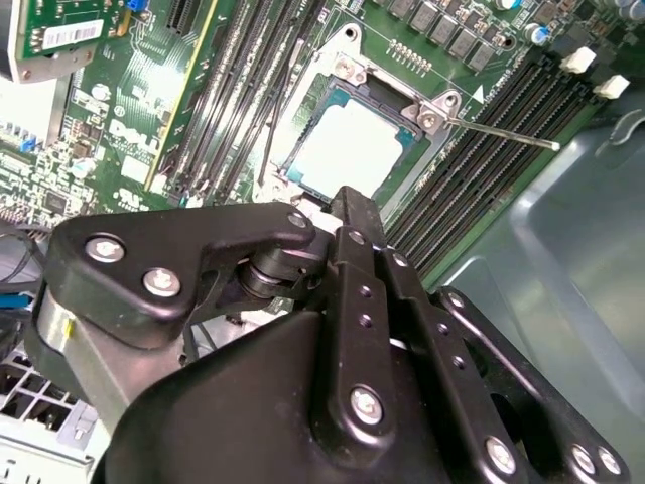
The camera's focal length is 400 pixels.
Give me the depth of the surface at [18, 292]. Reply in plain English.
Relative to the camera, the surface at [18, 292] sits at a depth of 27.0 centimetres.
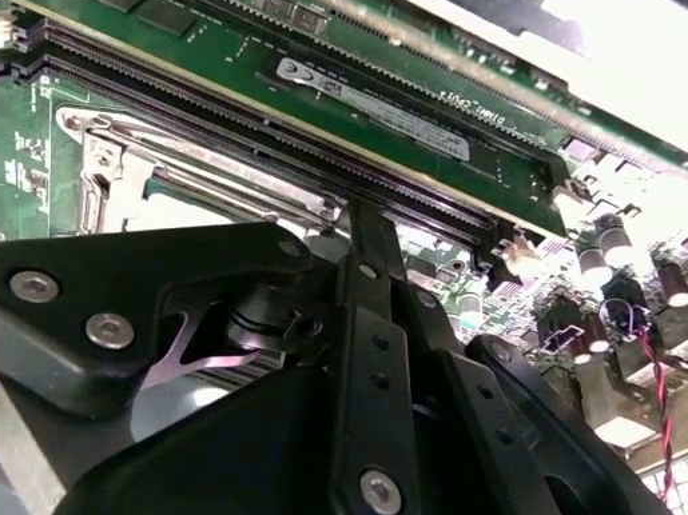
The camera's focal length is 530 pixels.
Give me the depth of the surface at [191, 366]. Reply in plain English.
Relative to the camera, the surface at [191, 366] sits at a depth of 10.4 centimetres.
